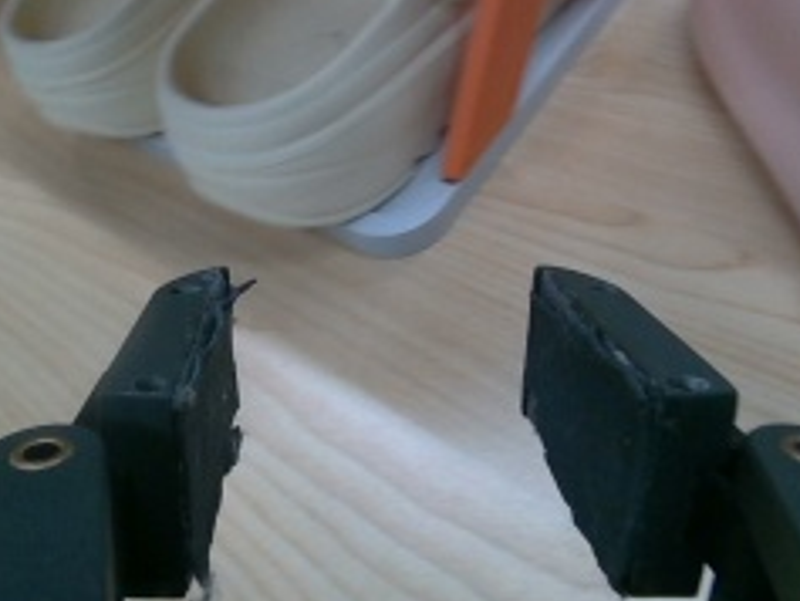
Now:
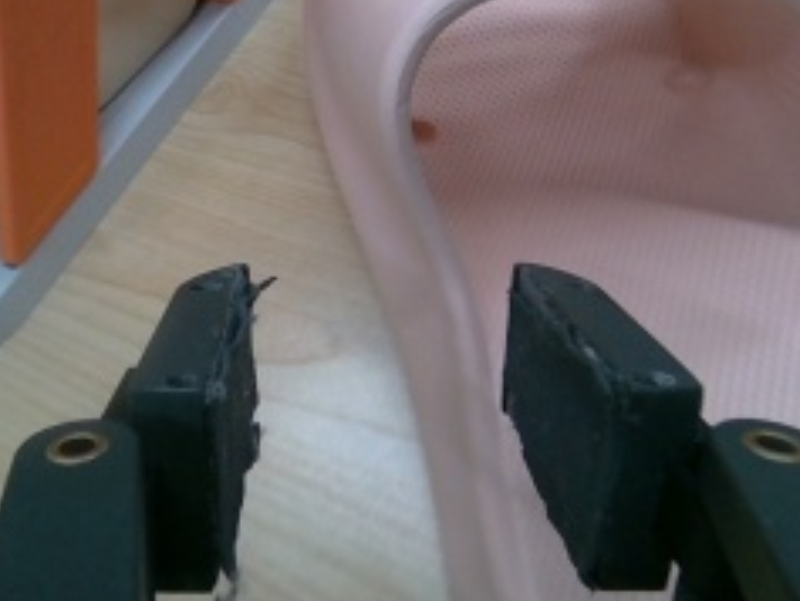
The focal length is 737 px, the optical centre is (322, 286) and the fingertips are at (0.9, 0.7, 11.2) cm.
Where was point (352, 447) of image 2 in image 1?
[772, 333]
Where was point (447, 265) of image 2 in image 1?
out of view
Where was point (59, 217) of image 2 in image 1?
[486, 147]
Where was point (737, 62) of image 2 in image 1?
out of view
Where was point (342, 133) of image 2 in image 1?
[772, 89]
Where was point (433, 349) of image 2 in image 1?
out of view
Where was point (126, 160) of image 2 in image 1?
[530, 108]
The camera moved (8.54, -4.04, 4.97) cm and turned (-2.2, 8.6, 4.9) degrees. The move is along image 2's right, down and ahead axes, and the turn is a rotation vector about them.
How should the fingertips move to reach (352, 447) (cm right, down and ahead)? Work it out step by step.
Match in image 1: (772, 333)
Lens distortion: small
Without the rotation = (772, 333) rotated by (2.2, -8.6, -4.9) degrees = (633, 271)
Parallax in x = 633 - 352 = 281 px
Pixels from centre = 633 - 322 = 311 px
Depth = (focal length * move right - pixels from centre * move ahead) / parallax = (737 * 8.54 - 311 * 4.97) / 281 = (6293.98 - 1545.67) / 281 = 4748.31 / 281 = 16.9 cm
Right of the camera = (x - centre x) * depth / focal length = (352 - 322) * 16.9 / 737 = 0.7 cm
Down from the camera = (y - centre y) * depth / focal length = (447 - 286) * 16.9 / 737 = 3.7 cm
Offset = (right, down, depth) - fingertips = (0.7, 3.7, 16.9) - (0.9, 0.7, 11.2) = (-0.2, 3.0, 5.7) cm
Is that point where the fingertips would close? no
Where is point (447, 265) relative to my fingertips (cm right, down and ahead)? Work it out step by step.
Match in image 1: out of view, so can't triangulate
Depth ~ 13.3 cm
Right of the camera = (x - centre x) * depth / focal length = (447 - 322) * 13.3 / 737 = 2.3 cm
Down from the camera = (y - centre y) * depth / focal length = (265 - 286) * 13.3 / 737 = -0.4 cm
Offset = (right, down, depth) - fingertips = (2.3, -0.4, 13.3) - (0.9, 0.7, 11.2) = (1.4, -1.1, 2.1) cm
Is that point where the fingertips would close? no
